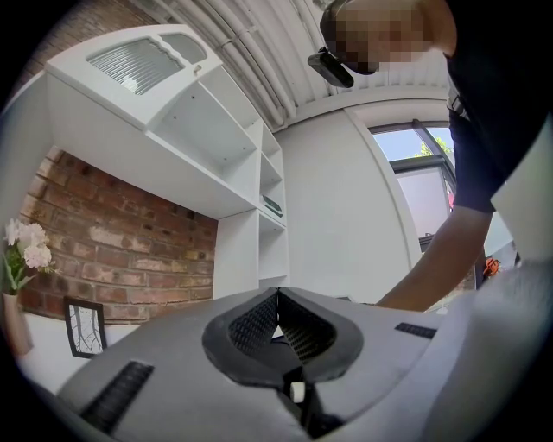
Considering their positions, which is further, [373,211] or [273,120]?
[273,120]

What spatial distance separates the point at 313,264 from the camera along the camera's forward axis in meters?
0.961

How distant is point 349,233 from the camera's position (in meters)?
0.907

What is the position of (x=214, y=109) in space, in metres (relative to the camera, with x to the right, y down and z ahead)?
(-0.250, -0.447, 0.397)

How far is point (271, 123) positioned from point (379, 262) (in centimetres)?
179.9

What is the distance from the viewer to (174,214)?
0.485 metres

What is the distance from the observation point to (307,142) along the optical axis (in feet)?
4.489

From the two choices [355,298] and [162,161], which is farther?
[355,298]

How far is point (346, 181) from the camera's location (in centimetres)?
103.5

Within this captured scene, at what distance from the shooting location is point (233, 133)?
0.521m

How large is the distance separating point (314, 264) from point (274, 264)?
1.307 ft

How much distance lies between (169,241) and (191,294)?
0.834 ft

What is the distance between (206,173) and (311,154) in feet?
4.170

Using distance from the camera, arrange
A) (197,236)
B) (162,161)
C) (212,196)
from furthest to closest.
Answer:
1. (197,236)
2. (212,196)
3. (162,161)

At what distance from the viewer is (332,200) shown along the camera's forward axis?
104.3cm

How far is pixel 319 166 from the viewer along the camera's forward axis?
1.200m

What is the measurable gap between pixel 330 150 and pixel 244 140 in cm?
100.6

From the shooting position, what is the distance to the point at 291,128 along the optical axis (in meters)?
1.578

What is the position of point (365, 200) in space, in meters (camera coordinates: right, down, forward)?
(0.697, -0.159, 0.919)

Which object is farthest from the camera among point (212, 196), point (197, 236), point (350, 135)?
point (350, 135)

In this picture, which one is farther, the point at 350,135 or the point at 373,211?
the point at 350,135

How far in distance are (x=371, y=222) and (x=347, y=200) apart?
25.6 centimetres

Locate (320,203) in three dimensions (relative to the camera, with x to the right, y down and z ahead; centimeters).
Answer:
(37.4, -14.9, 108.0)
